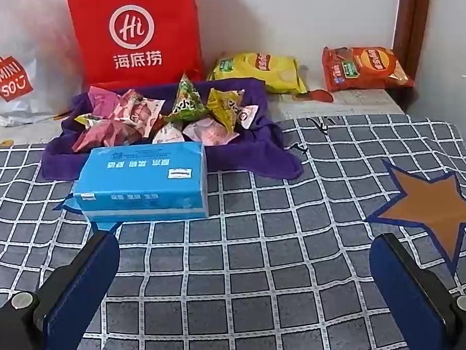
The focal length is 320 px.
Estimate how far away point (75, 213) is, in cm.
37.3
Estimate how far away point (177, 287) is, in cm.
29.0
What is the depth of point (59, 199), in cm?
39.3
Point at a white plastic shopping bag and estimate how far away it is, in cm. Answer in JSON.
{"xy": [22, 59], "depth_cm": 47.2}
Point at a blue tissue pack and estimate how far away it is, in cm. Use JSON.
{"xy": [139, 182], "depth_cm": 34.2}
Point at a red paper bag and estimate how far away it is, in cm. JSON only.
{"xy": [134, 14], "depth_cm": 50.3}
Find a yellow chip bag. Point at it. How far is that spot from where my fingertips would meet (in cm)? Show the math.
Where the fingertips would meet: pixel (247, 232), depth: about 12.9 cm
Yellow chip bag: pixel (277, 70), depth: about 61.6 cm
Forward = object depth - fingertip depth = 61.6 - 12.9 = 48.7 cm
Right of the fingertips: about 6.4 cm
Down from the fingertips: about -18.3 cm
Straight-line distance = sqrt(forward^2 + right^2 + down^2) = sqrt(48.7^2 + 6.4^2 + (-18.3)^2) = 52.4 cm
